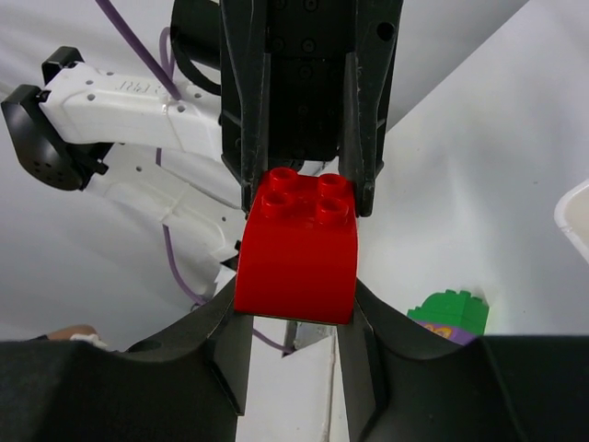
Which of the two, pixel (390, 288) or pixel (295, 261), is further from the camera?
pixel (390, 288)
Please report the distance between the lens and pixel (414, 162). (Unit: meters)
0.522 m
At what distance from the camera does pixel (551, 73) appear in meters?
0.377 m
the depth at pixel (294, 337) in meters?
0.571 m
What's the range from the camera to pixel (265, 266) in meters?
0.096 m
